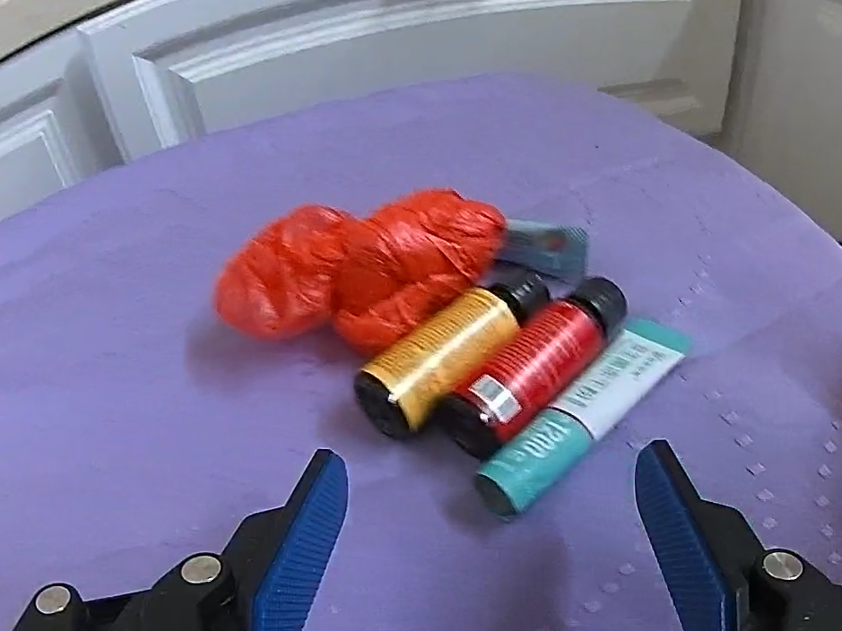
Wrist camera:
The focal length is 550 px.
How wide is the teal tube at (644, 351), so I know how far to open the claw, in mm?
Close to 16 millimeters.

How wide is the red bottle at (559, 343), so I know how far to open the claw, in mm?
Close to 20 millimeters.

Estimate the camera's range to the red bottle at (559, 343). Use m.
I'd say 0.16 meters.

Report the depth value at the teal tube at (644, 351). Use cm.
I'd estimate 17 centimeters.

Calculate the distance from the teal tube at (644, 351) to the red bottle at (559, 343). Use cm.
Roughly 3 centimeters in a straight line.

